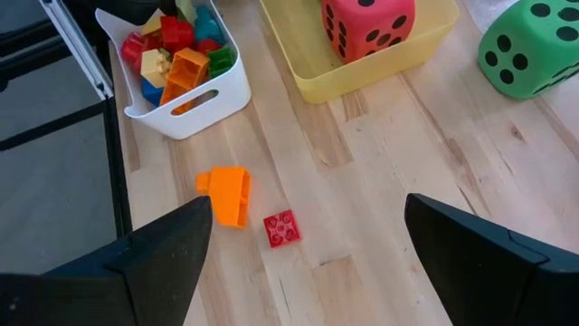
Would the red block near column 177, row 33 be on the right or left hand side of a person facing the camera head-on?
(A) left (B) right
(B) right
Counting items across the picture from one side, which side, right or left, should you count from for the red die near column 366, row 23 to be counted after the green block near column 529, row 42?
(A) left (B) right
(B) right
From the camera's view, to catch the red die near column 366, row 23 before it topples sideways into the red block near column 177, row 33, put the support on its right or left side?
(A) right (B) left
(B) left
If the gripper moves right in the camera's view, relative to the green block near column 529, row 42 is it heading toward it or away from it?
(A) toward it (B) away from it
(A) toward it
